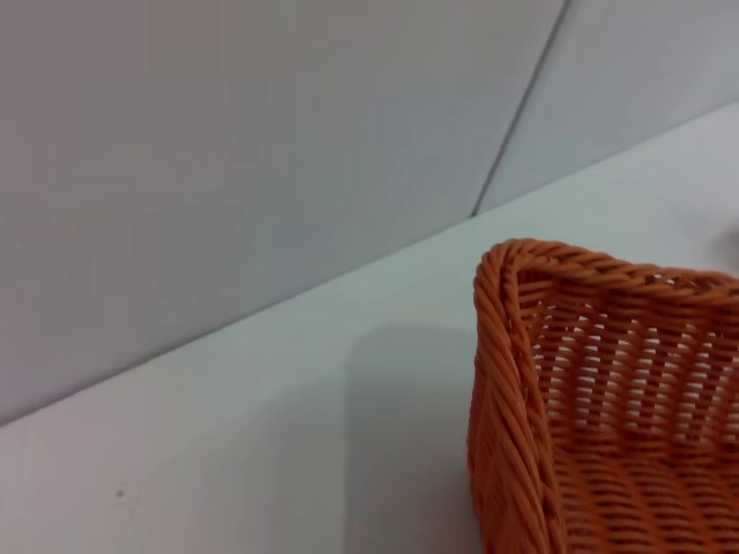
closest to cam between point (523, 76) and point (228, 196)? -> point (228, 196)
how far is it point (393, 49) to the table at (289, 438) -> 164 millimeters
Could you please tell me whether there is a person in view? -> No, there is no person in view.
In this picture, how far from the camera is the table at (289, 438)? -> 297 millimeters
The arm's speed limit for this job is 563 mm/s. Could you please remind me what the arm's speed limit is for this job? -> 563 mm/s.
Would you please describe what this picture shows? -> An orange woven basket sits on a white surface in front of a pale panelled wall.
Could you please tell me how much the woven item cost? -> The photo can't show its price.
